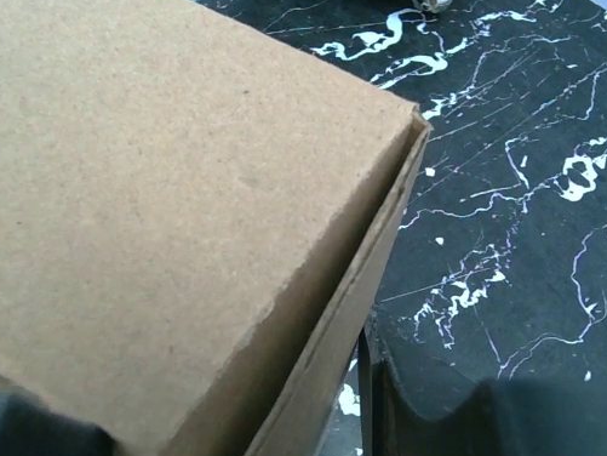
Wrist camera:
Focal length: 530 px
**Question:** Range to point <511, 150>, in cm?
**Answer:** Close to 32.9 centimetres.

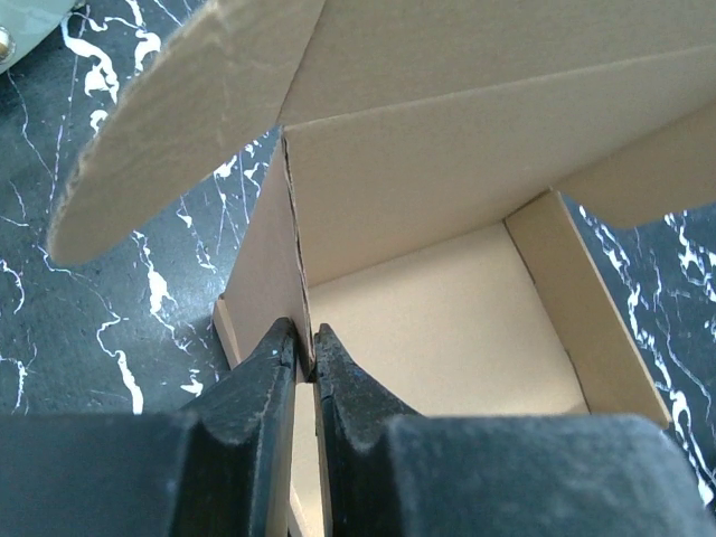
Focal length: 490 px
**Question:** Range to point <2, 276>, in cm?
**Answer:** Close to 28.0 centimetres.

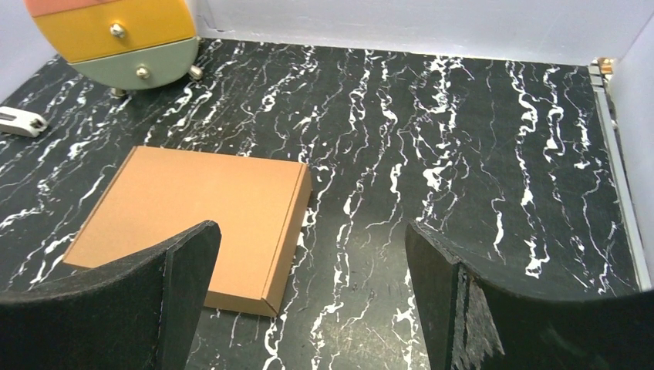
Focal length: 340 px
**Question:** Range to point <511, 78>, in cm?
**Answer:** Close to 57.9 centimetres.

